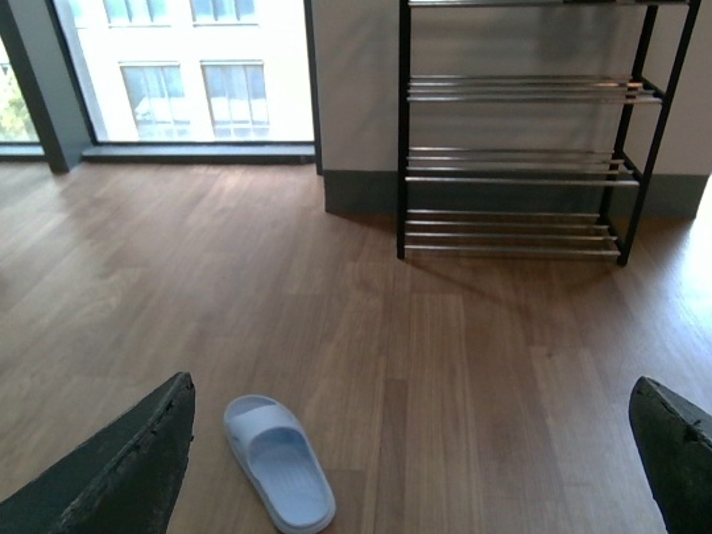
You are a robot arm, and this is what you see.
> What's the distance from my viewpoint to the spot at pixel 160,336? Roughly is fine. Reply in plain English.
The camera is 918 millimeters from the spot at pixel 160,336.
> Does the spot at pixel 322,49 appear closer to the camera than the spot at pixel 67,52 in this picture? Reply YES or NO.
YES
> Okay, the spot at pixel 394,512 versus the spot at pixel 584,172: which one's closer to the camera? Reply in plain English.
It looks like the spot at pixel 394,512 is nearer.
